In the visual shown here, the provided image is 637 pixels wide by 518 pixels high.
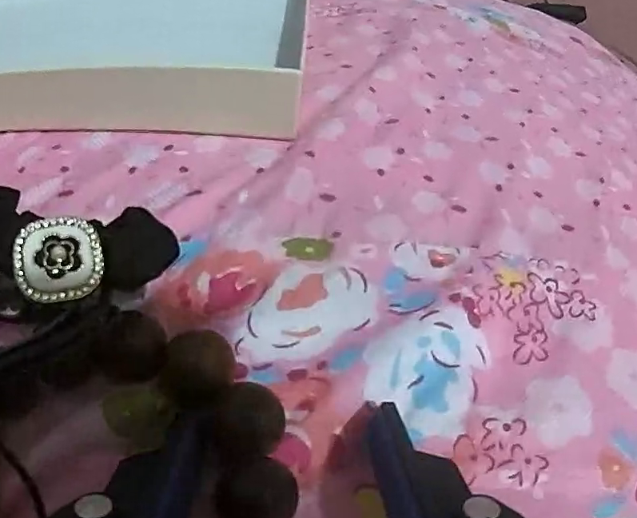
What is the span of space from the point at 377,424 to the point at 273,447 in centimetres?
2.6

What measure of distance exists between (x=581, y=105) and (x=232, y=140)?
22.9cm

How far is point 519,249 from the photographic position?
0.178 metres

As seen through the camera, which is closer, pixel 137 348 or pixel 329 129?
pixel 137 348

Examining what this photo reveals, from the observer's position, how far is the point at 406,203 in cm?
18.8

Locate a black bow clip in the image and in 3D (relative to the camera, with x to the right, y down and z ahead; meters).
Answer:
(58, 250), at (-0.062, -0.003, 0.107)

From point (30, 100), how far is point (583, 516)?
0.861 feet

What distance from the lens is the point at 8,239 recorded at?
113 millimetres

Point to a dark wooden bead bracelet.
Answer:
(203,359)

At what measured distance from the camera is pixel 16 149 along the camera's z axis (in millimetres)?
191

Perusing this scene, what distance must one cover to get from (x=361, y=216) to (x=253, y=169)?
0.049 metres

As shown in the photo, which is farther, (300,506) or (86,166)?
(86,166)

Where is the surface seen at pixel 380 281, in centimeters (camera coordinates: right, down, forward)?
(2.0, 0.7, 15.7)

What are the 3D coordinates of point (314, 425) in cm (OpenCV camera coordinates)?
(-0.1, 4.2, 12.1)

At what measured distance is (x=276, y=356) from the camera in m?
0.135

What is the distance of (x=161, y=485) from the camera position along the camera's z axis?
7.9 cm

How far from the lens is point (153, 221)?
0.130 m

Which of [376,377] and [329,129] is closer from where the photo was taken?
[376,377]

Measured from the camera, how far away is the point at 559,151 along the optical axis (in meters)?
0.233
